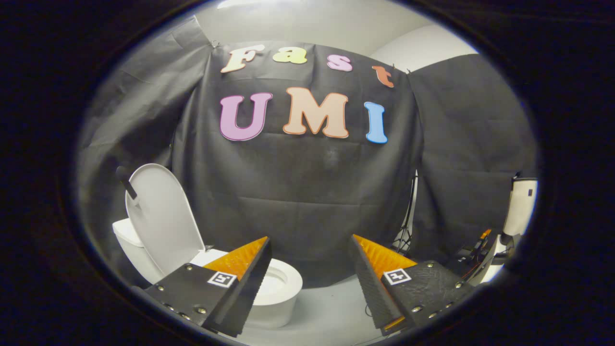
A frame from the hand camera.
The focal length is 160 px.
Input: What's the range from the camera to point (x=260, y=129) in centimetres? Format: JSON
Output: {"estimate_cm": 75.4}
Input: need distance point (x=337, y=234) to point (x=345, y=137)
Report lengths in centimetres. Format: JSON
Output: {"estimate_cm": 61.1}
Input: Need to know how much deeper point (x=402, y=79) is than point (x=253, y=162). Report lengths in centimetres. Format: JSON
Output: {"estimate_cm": 20.0}
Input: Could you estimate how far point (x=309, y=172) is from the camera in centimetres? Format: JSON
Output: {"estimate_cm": 79.4}
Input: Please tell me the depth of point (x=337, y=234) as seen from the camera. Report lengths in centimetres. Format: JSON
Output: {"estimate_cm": 80.2}
